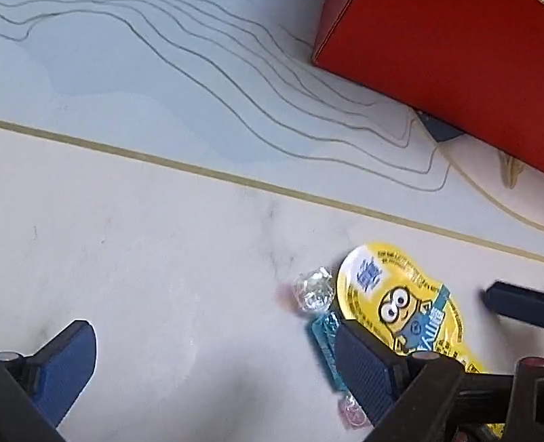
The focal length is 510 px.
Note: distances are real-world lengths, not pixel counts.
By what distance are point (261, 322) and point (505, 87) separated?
17.3 cm

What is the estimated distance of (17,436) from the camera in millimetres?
66

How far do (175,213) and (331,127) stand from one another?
0.311ft

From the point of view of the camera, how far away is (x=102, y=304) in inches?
7.69

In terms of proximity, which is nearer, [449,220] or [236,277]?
[236,277]

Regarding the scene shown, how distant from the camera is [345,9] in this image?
227 millimetres

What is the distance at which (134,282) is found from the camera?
0.665ft

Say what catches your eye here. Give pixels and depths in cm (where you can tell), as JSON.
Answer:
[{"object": "small pink wrapped candy", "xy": [351, 413]}, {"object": "packet", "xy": [399, 306], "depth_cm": 21.9}, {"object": "blue candy", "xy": [321, 330], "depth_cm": 21.5}]

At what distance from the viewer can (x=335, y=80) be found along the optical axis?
27.1 centimetres

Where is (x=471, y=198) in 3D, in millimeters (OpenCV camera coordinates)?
(113, -12, 273)

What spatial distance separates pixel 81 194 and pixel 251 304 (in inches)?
3.44

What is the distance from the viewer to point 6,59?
21.7cm

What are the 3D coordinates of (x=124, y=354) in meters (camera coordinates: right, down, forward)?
(-0.058, 0.054, 0.191)

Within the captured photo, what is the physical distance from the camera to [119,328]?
194 millimetres

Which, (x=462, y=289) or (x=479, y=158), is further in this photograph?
(x=479, y=158)

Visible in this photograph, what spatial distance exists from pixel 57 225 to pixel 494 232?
22.9cm

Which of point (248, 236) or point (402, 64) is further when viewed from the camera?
point (402, 64)

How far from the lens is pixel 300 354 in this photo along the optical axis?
0.701ft
